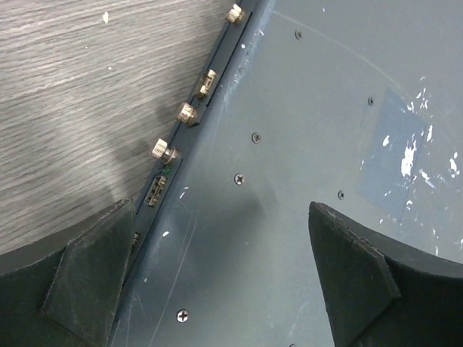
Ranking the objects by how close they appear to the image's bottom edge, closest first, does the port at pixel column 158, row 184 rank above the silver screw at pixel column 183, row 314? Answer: no
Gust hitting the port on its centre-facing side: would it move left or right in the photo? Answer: left
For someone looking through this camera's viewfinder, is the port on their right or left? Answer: left
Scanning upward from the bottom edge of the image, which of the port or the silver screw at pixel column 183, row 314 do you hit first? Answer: the silver screw
